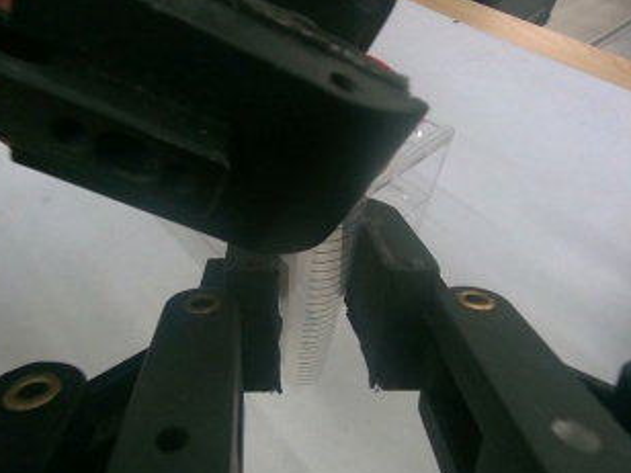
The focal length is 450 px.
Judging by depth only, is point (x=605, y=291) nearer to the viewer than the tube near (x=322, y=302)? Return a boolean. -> False
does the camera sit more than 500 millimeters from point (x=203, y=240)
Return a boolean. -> False
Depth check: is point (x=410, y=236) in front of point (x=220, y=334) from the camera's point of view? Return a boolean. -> False
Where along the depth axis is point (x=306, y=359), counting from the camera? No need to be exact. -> About 124 millimeters
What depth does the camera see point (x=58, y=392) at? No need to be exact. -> About 61 millimeters
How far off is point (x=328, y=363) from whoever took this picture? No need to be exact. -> About 198 millimeters
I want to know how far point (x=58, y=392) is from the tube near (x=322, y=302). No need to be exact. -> About 61 millimeters
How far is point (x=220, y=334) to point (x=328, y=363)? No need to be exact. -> About 134 millimeters
